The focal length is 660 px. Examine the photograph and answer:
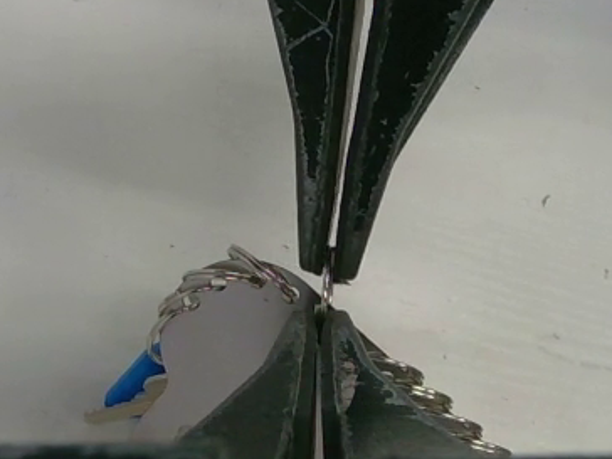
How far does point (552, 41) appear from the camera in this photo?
13.07 inches

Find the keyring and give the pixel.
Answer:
(222, 281)

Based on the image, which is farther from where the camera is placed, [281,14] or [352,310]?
[352,310]

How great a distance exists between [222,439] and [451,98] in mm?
252

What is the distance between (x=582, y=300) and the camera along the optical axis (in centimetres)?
25.3

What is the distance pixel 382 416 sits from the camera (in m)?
0.086

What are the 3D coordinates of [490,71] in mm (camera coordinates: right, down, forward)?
(89, -76, 315)

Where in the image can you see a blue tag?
(137,379)

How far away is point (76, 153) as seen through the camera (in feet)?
0.865

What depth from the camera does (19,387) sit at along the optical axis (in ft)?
0.699

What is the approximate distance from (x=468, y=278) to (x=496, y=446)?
64mm

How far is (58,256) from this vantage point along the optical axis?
0.239 meters

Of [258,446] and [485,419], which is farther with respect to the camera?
[485,419]

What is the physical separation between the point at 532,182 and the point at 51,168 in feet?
0.650

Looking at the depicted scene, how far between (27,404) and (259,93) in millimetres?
157

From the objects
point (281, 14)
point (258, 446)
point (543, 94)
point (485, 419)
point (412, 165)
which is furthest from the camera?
point (543, 94)

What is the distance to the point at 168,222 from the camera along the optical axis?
251 millimetres

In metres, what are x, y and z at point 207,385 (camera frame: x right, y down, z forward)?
(-0.023, 0.037, 0.155)

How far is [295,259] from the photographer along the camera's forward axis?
0.815ft
